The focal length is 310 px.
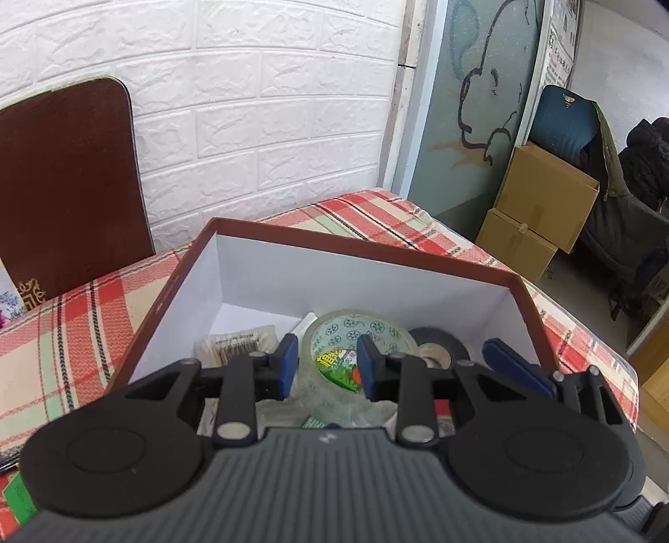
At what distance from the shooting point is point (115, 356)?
243 mm

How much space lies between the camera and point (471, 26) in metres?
0.528

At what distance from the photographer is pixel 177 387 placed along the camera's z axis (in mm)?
76

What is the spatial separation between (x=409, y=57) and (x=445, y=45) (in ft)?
0.429

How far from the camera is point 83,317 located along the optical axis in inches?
10.44

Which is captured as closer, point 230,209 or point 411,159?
point 230,209

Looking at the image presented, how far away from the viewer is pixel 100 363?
9.23 inches

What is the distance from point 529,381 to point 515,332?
13.3 centimetres

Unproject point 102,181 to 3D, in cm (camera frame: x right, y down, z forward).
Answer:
(-25.1, -9.9, 27.6)

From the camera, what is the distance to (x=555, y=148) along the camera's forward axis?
1031 millimetres

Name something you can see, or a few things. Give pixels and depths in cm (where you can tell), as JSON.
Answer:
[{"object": "clear tape roll", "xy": [335, 334]}, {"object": "red checked tablecloth", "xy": [63, 334], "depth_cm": 24.3}, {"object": "brown box", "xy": [343, 247], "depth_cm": 25.7}, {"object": "black tape roll", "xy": [435, 351], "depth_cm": 28.6}]

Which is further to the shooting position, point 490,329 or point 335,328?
point 490,329

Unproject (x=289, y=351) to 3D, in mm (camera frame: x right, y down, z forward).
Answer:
(-14, 32, 118)

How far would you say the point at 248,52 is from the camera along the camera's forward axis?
327 mm

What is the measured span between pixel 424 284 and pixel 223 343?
18.2cm

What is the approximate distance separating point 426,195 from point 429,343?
62.9 centimetres

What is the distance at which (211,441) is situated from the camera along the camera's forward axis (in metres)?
0.058

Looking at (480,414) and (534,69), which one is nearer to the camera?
(480,414)
